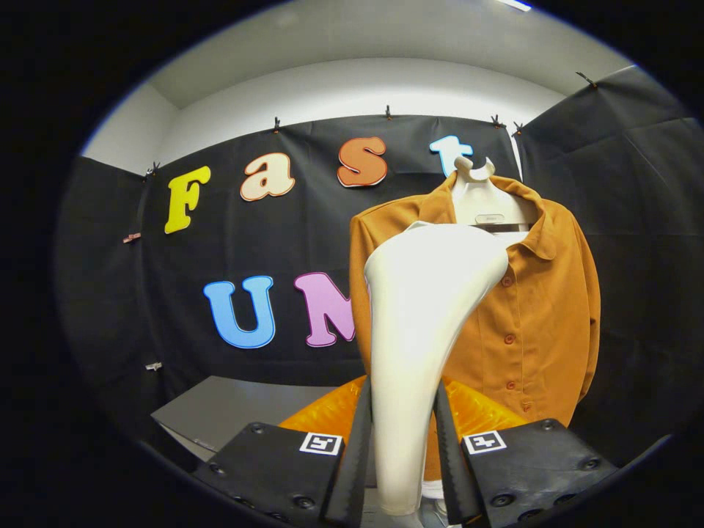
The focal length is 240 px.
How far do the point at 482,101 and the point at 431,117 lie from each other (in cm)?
45.4

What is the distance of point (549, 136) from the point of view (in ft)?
2.098

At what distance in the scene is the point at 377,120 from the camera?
3.008ft

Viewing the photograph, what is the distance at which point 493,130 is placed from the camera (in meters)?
0.891

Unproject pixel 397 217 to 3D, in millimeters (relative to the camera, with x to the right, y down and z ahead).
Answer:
(66, -81, 351)

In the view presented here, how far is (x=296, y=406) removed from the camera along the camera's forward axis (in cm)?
41.1

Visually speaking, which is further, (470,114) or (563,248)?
(470,114)

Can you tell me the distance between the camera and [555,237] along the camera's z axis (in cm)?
28.3

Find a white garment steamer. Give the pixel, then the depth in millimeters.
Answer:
[419,330], 114 millimeters

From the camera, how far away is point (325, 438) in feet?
0.213

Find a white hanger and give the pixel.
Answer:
(476, 186)

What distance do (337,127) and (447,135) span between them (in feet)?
1.641

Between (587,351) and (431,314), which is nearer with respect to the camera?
(431,314)

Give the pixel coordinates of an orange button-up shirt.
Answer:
[532, 309]

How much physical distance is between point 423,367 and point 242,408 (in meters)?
0.513

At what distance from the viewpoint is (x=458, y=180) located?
1.149ft

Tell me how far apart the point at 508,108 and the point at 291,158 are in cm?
129.3

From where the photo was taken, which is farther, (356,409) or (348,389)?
(348,389)

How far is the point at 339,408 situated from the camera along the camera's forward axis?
0.096m

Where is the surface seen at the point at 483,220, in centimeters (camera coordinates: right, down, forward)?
(19.2, -7.8, 31.4)
